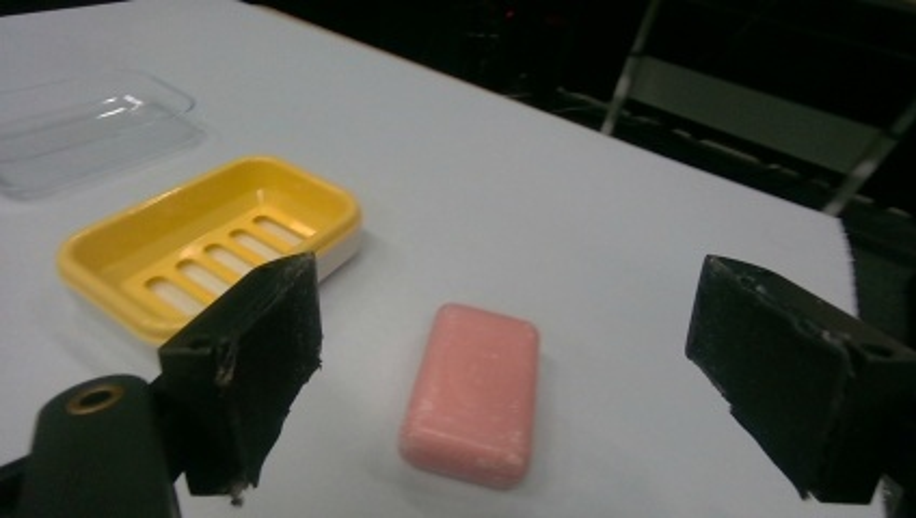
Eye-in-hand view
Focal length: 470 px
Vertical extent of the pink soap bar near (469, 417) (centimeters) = 3
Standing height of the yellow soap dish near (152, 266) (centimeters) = 4
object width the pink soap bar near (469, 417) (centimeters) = 5
